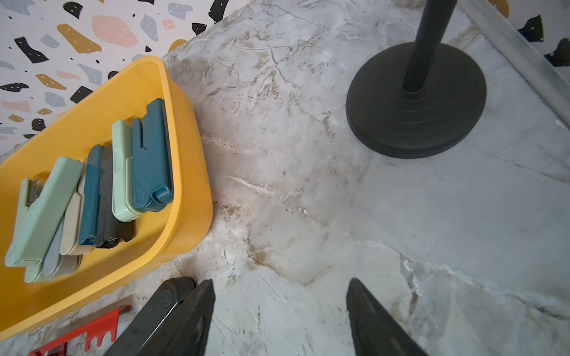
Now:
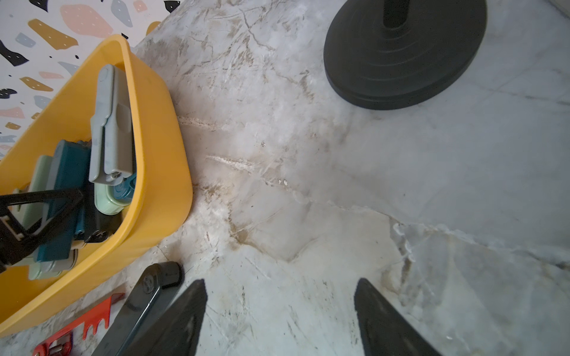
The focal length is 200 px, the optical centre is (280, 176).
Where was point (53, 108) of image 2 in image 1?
[77, 112]
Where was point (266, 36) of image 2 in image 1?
[291, 73]
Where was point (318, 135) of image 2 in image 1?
[337, 172]
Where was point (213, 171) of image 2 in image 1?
[233, 192]
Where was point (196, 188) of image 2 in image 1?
[215, 206]
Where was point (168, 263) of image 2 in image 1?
[184, 278]
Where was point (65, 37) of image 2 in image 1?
[90, 42]
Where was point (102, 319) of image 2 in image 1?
[109, 332]
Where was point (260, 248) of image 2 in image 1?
[278, 270]
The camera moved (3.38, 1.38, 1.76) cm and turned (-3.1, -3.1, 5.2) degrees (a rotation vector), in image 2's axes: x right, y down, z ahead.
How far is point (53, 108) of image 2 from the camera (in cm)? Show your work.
In image 1: (77, 112)
Lens distortion: small
Corrected for the turn = (77, 112) rotated by (3.1, 3.1, -5.2) degrees = (90, 121)
Parallax in x = 90 - 53 = 37 px
Pixels from centre = 90 - 280 = -190 px
Depth = (focal length * move right - pixels from centre * move ahead) / parallax = (200 * 3.38 - (-190) * 1.76) / 37 = (676 - (-334.4)) / 37 = 1010.4 / 37 = 27.3 cm
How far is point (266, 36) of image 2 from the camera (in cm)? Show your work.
In image 1: (291, 73)
Lens distortion: small, but non-square pixels can throw off triangulation
Depth by eye ~ 23.4 cm
